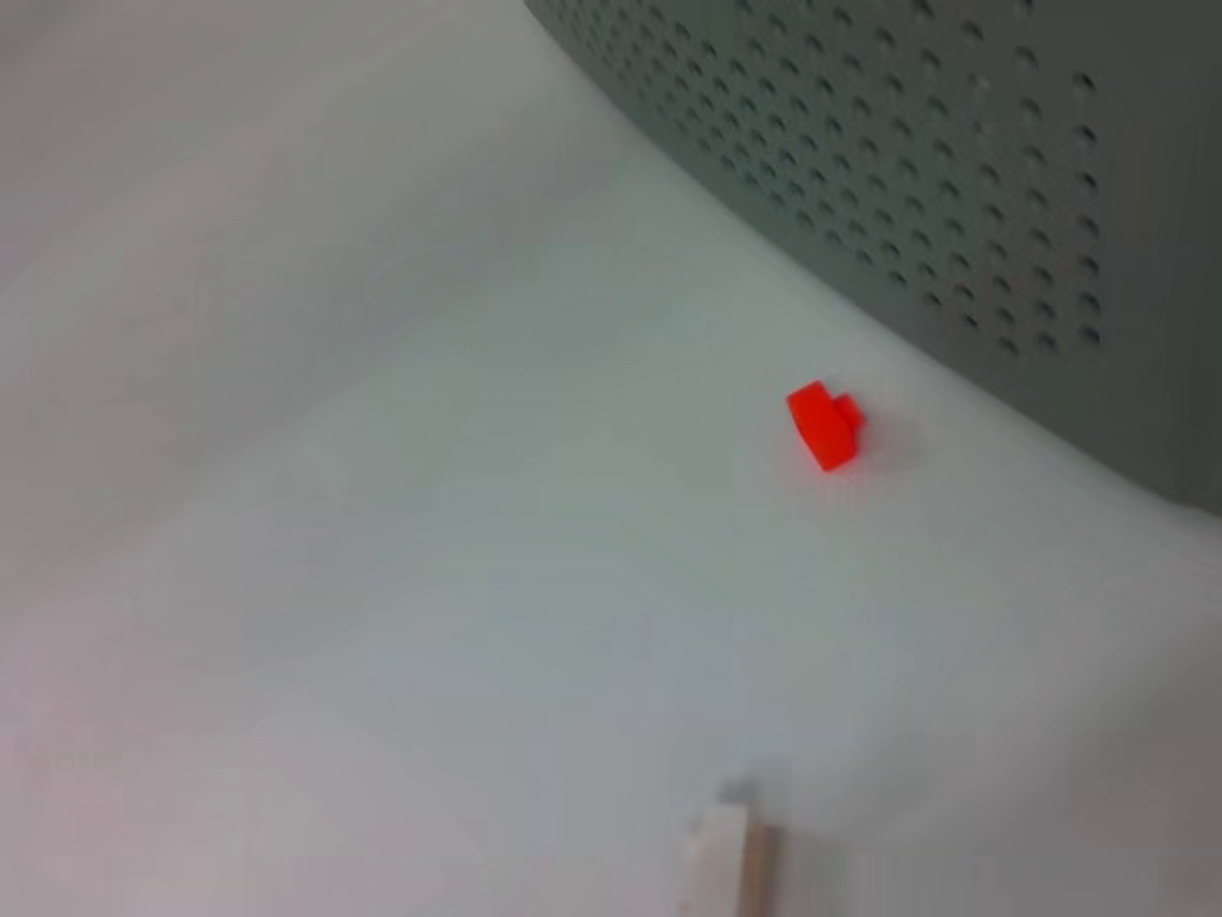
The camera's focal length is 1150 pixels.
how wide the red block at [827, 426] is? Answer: Roughly 17 millimetres
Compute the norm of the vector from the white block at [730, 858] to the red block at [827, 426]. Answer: Roughly 103 millimetres
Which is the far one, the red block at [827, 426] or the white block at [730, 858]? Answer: The red block
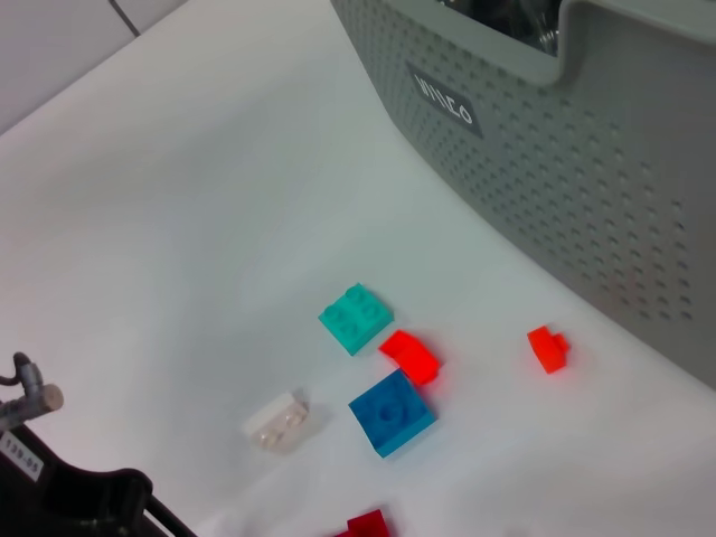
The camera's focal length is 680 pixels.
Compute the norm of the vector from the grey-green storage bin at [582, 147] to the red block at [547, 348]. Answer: Roughly 119 millimetres
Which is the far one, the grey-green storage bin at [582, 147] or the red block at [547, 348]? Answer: The red block
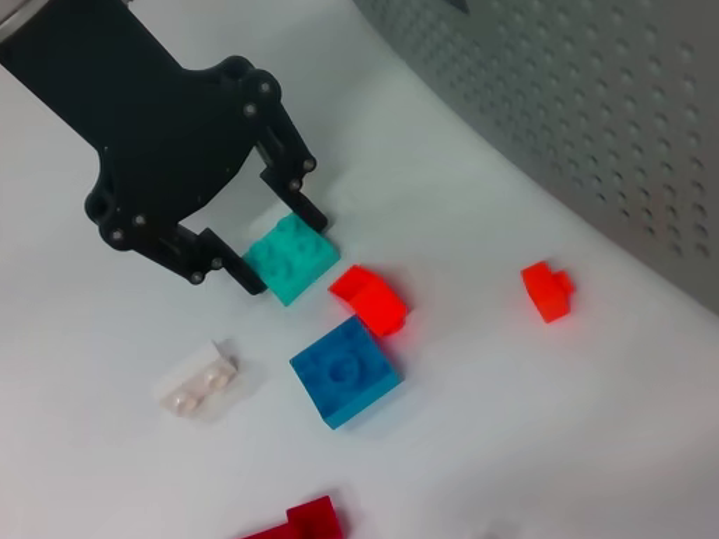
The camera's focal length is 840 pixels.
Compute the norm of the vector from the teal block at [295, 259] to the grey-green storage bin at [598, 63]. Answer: Roughly 169 millimetres
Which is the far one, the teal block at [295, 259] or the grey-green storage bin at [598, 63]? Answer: The teal block
